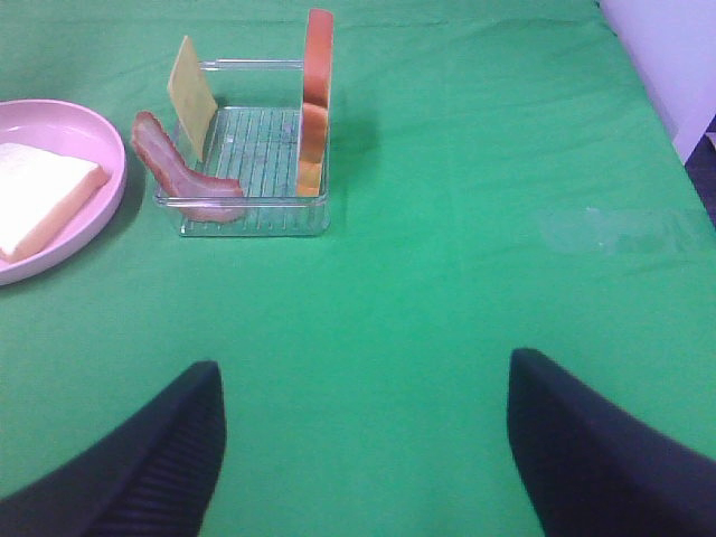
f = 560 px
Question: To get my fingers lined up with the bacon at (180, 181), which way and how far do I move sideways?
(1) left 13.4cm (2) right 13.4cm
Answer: 1

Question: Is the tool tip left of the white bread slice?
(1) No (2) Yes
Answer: 1

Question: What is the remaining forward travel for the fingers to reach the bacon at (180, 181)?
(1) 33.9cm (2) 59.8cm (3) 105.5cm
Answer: 1

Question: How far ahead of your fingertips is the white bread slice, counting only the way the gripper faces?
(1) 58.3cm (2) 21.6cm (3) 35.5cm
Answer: 3

